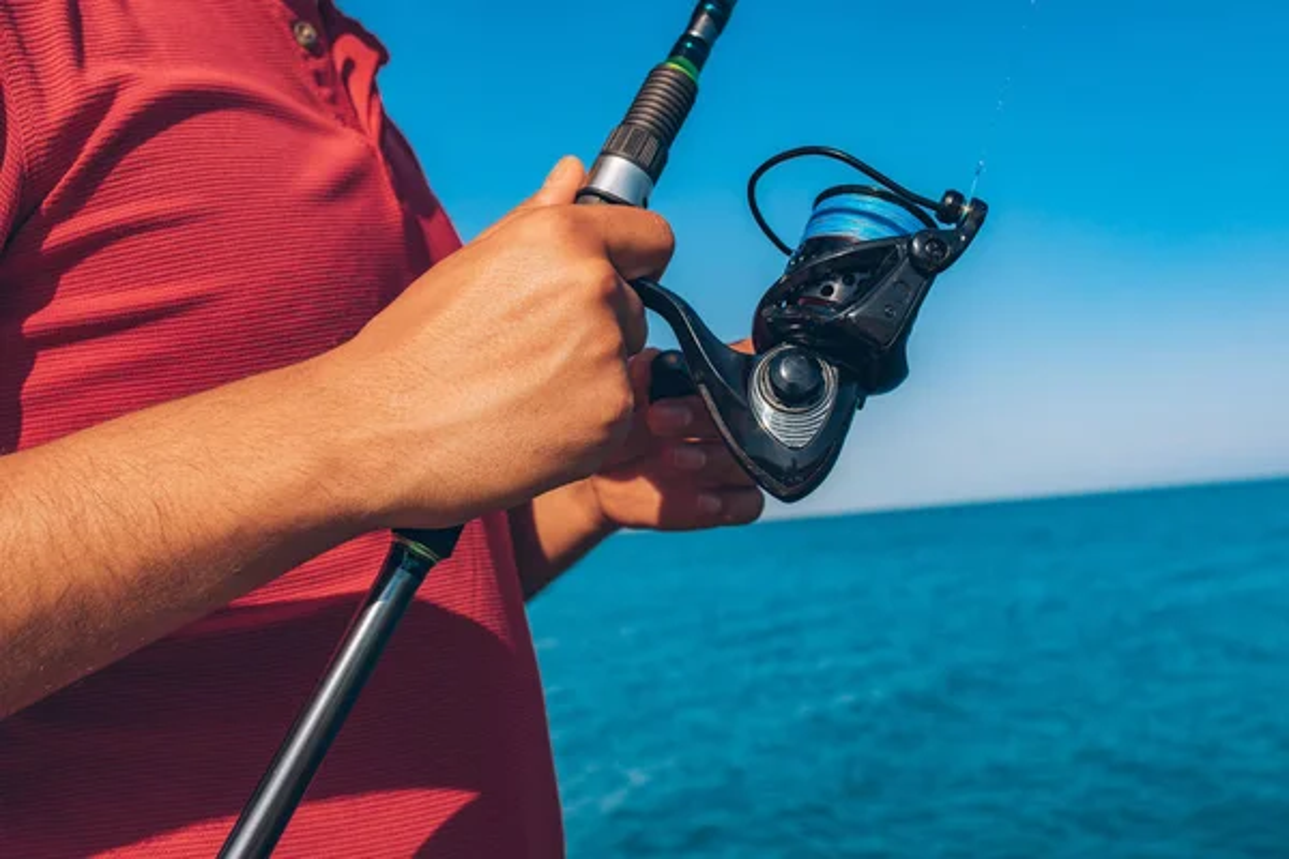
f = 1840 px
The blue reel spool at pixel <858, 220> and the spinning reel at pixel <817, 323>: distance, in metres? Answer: Around 0.051 metres.
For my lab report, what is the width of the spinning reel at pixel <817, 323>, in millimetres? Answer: Something like 90 millimetres.
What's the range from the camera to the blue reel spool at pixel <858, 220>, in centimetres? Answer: Somewhere near 61.2 centimetres.
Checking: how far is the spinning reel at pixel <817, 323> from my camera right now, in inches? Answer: Around 22.8 inches.
